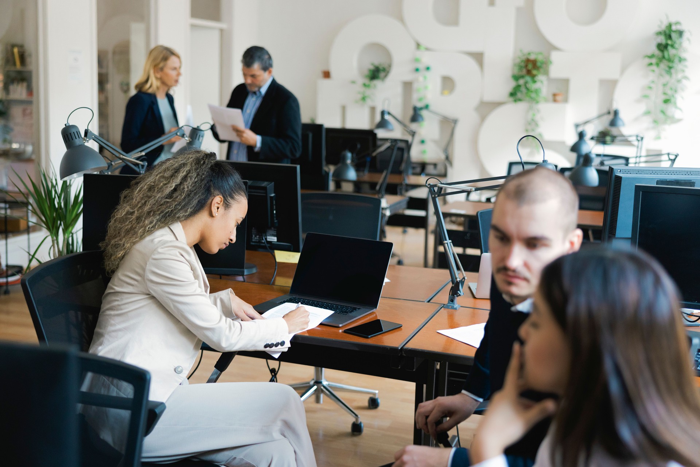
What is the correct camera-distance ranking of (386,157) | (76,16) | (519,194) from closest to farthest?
(519,194) → (76,16) → (386,157)

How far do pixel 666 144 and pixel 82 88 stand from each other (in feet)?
19.5

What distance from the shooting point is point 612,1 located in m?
6.89

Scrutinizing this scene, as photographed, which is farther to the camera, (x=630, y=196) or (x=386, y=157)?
(x=386, y=157)

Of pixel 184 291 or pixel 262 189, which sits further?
pixel 262 189

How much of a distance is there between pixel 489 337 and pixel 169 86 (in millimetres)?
3407

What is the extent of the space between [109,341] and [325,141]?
12.4 feet

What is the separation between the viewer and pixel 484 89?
24.7 ft

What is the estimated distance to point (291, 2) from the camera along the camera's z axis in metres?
8.24

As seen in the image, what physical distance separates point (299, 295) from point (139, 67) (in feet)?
15.1

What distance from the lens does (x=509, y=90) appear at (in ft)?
24.4

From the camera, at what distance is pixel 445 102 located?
25.2 ft

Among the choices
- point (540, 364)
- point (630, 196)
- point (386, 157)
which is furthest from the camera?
point (386, 157)

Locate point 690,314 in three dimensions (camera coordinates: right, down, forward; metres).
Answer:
(1.15, 0.27, 2.16)

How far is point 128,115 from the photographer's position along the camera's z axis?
3992mm

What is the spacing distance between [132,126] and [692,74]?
19.2 ft

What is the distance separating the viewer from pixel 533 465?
1074 millimetres

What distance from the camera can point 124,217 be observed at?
71.0 inches

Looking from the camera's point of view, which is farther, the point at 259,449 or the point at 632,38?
the point at 632,38

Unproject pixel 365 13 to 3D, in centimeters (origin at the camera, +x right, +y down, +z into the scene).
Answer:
(19, -273, 794)

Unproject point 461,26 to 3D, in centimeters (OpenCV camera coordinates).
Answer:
(130, -241, 744)

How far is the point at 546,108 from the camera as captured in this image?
7.20 metres

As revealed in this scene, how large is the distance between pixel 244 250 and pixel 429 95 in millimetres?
5637
